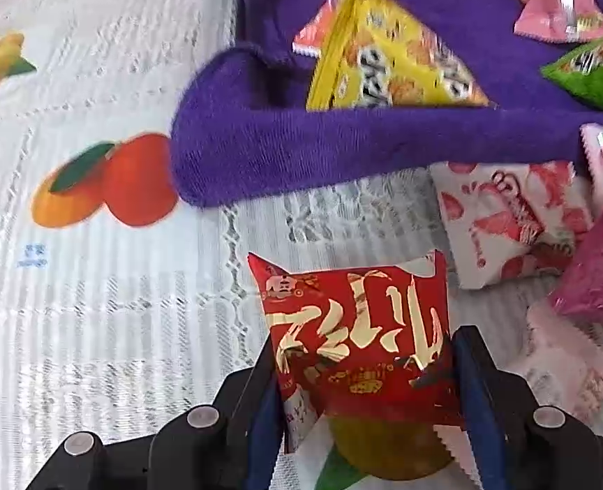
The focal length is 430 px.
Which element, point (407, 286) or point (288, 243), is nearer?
point (407, 286)

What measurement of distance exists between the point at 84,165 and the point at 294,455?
0.539 feet

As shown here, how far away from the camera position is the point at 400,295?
0.342 ft

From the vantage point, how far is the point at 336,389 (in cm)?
9.7

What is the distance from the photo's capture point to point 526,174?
0.18m

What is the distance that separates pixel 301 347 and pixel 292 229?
9.4 cm

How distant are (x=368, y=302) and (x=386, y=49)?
0.12 metres

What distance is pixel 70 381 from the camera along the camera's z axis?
0.481 ft

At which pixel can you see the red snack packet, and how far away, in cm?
[358, 329], 9.6 cm

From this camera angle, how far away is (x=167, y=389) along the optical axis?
0.15 metres

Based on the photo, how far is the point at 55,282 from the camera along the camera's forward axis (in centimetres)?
16.6

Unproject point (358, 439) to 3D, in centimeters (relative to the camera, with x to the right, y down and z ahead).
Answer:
(1.8, 6.8, 13.9)

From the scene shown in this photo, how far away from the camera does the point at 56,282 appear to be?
166mm

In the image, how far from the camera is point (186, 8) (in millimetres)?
264

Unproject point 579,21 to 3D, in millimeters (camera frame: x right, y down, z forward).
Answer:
(197, -165, 233)

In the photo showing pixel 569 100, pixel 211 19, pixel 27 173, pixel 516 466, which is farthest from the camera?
pixel 211 19

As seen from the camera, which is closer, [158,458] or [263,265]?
[158,458]

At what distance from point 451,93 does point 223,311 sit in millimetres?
133
